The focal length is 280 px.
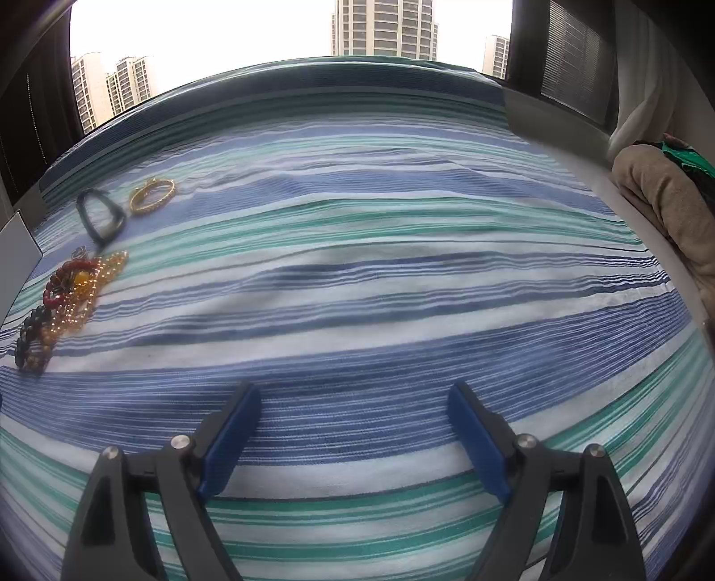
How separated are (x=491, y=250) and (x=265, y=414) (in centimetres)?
17.6

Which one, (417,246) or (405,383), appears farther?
(417,246)

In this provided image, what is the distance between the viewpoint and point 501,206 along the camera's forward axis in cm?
21.8

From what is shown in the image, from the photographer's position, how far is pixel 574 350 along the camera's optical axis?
0.127 m

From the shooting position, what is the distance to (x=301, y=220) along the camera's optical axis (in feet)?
0.638

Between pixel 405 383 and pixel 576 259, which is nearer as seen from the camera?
pixel 405 383

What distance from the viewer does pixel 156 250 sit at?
0.180 meters

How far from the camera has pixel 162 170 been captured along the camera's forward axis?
310mm

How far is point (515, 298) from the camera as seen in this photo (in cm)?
15.1

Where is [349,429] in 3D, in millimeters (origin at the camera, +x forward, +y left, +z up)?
(106, 2, -49)

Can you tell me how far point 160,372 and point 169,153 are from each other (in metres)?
0.479

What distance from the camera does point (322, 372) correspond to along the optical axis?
0.122 meters

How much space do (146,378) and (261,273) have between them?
92 mm

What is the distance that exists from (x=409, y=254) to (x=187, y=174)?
307mm

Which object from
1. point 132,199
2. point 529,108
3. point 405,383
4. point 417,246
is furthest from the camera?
point 529,108

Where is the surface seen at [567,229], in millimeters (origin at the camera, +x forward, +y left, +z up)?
(207, -212, 80)

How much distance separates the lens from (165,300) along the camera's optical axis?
5.79 inches

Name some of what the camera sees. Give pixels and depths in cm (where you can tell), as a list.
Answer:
- striped cloth (380, 277): 15.8 cm
- gold bangle (152, 195)
- beige folded cloth (666, 201)
